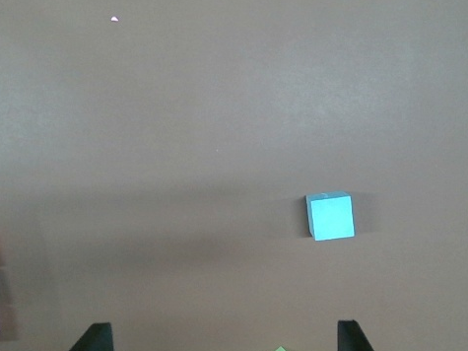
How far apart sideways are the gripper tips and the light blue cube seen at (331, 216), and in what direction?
Right by 13.1 cm.
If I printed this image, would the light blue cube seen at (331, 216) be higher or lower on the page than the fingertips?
Higher.
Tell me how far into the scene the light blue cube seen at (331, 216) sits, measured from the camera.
Approximately 55.6 cm.
